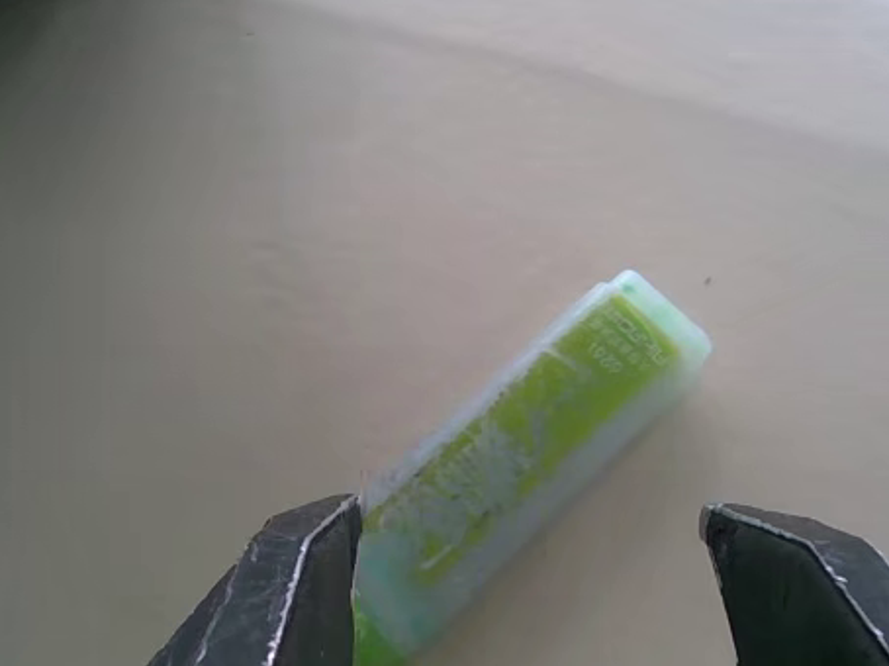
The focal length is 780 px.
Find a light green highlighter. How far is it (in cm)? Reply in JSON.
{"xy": [492, 476], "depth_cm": 14.7}
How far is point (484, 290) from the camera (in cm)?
16.4
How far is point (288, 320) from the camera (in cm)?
15.9
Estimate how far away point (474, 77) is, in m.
0.185
